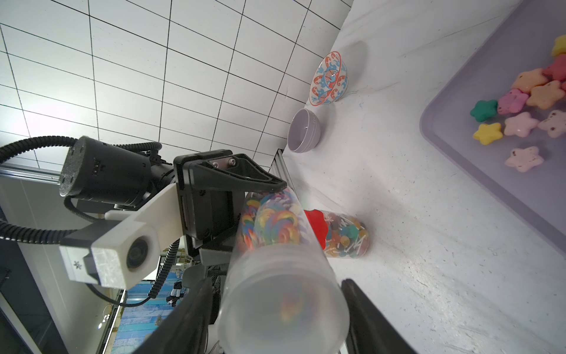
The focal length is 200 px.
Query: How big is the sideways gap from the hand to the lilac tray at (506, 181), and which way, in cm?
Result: right: 24.7 cm
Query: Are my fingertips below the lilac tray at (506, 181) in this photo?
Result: yes
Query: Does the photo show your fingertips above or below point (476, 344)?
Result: above
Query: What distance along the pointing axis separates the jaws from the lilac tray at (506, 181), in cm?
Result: 12.7 cm
